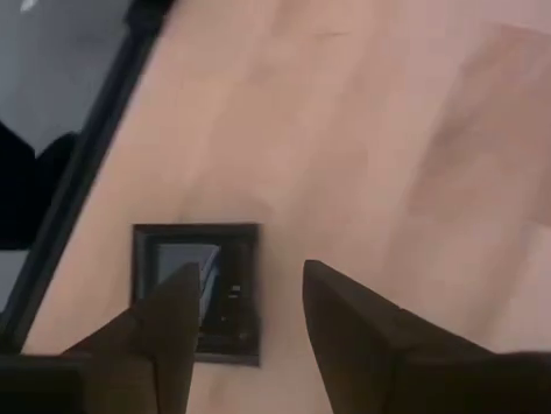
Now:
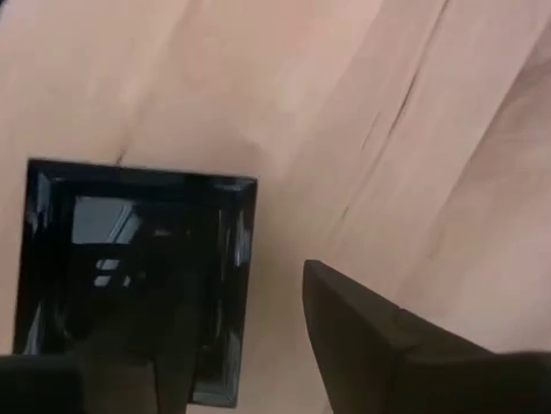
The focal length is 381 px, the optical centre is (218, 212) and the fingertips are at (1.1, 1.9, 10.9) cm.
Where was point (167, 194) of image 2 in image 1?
[210, 236]
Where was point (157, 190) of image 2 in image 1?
[204, 235]
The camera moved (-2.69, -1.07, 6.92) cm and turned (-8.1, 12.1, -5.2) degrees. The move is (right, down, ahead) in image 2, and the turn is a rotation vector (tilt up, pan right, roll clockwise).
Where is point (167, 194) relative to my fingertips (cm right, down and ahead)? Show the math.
In image 1: (210, 236)
Lens distortion: small
With the camera's turn undone = (210, 236) rotated by (8.1, -12.1, 5.2) degrees = (128, 177)
Disparity in x = 128 − 167 = -39 px
Pixels from centre = 128 − 218 = -90 px
Depth = (focal length × move right − pixels from centre × move ahead) / disparity = (381 × (-2.69) − (-90) × 6.92) / (-39) = (-1024.89 − (-622.8)) / (-39) = -402.09 / (-39) = 10.3 cm
Right of the camera = (x − centre x) × depth / focal length = (167 − 218) × 10.3 / 381 = -1.4 cm
Down from the camera = (y − centre y) × depth / focal length = (194 − 212) × 10.3 / 381 = -0.5 cm
From the fingertips = (right, down, depth) − fingertips = (-1.4, -0.5, 10.3) − (1.1, 1.9, 10.9) = (-2.5, -2.4, -0.6) cm
Would closing now pinch that exact spot? no
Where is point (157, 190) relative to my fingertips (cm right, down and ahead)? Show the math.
In image 1: (204, 235)
Lens distortion: small
With the camera's turn undone = (204, 235) rotated by (8.1, -12.1, 5.2) degrees = (122, 176)
Disparity in x = 122 − 157 = -35 px
Pixels from centre = 122 − 218 = -96 px
Depth = (focal length × move right − pixels from centre × move ahead) / disparity = (381 × (-2.69) − (-96) × 6.92) / (-35) = (-1024.89 − (-664.32)) / (-35) = -360.57 / (-35) = 10.3 cm
Right of the camera = (x − centre x) × depth / focal length = (157 − 218) × 10.3 / 381 = -1.6 cm
Down from the camera = (y − centre y) × depth / focal length = (190 − 212) × 10.3 / 381 = -0.6 cm
From the fingertips = (right, down, depth) − fingertips = (-1.6, -0.6, 10.3) − (1.1, 1.9, 10.9) = (-2.7, -2.5, -0.6) cm
Would closing now pinch that exact spot? no
